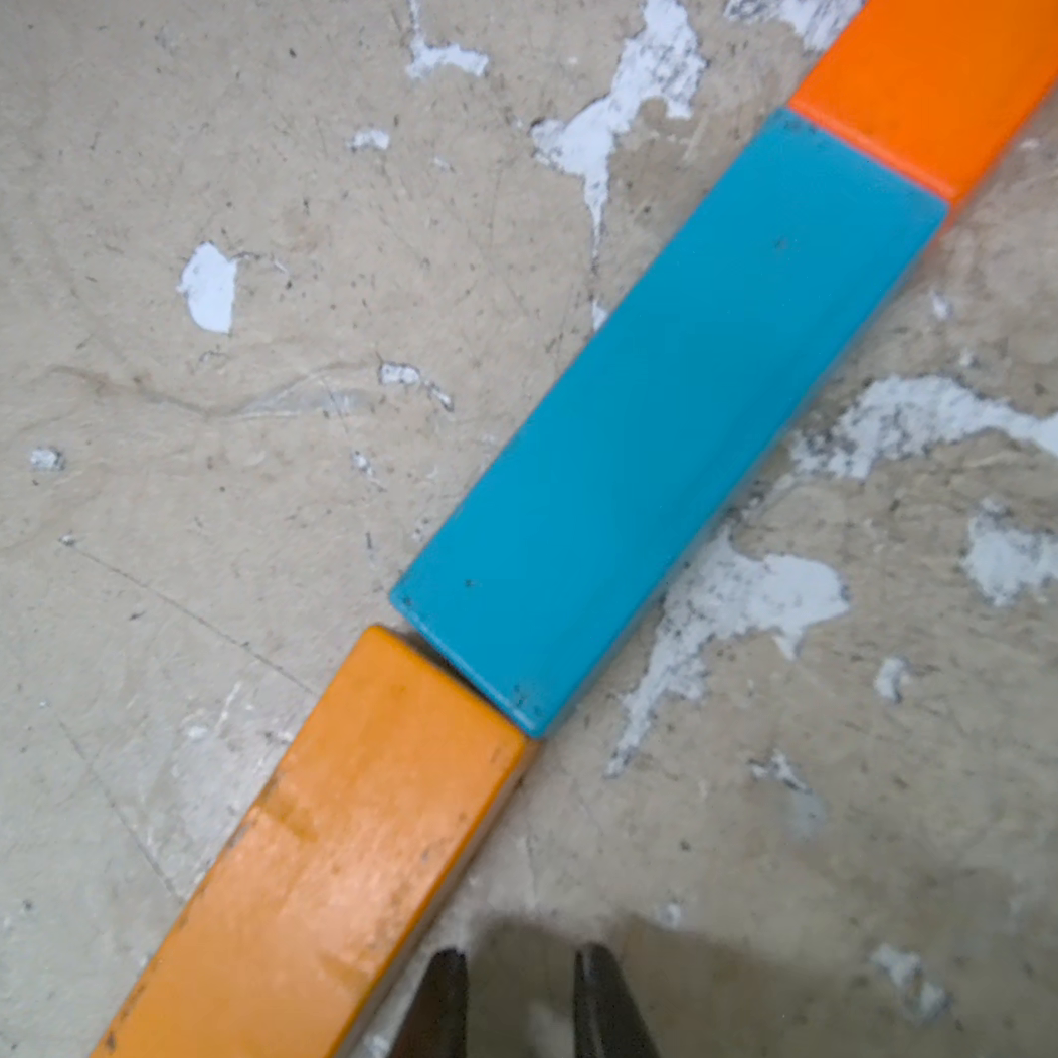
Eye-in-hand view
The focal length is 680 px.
**Question:** To pick up the blue block seen at (683,391), how wide is it across? I need it in mm. Digits only.
**Answer:** 29

**Question:** How much length does the blue block seen at (683,391) have? I need it in mm. Digits only.
**Answer:** 90

**Question:** what is distance of the blue block seen at (683,391) to the camera
I need it in mm. Digits only.
**Answer:** 95

